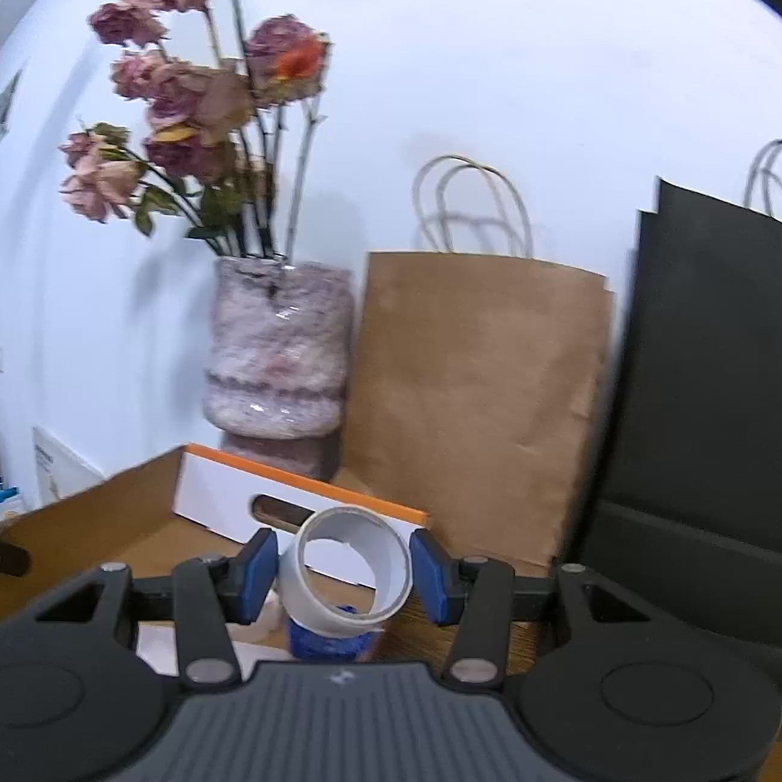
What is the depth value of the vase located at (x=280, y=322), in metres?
0.346 metres
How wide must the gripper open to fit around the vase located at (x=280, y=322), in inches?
4.7 inches
